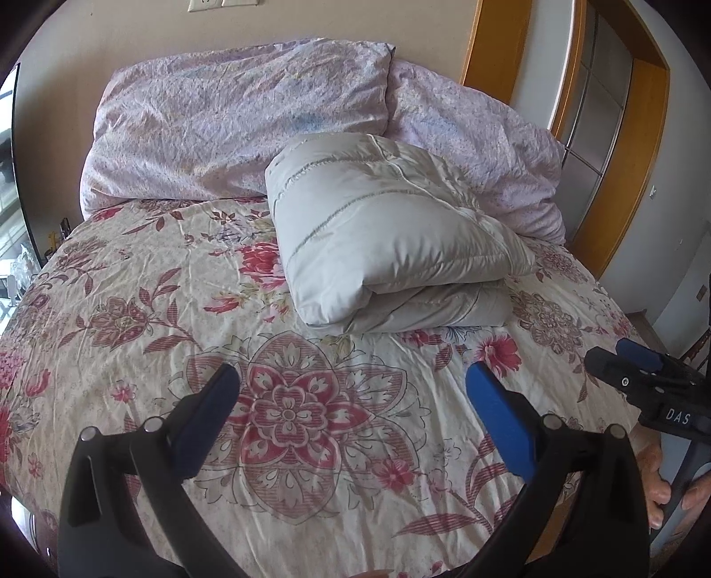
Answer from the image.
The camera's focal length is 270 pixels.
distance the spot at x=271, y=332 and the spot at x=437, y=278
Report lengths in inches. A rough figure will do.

It's about 6 inches.

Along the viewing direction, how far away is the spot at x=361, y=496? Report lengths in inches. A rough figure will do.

Somewhere near 6 inches.

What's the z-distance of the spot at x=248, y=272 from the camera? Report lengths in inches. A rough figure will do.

The depth is 12 inches.

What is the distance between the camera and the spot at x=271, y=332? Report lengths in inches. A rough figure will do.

Roughly 9 inches from the viewpoint.

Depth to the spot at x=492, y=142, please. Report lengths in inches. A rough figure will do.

It's roughly 18 inches from the lens.

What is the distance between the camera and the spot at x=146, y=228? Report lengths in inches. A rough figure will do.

Depth: 13 inches.

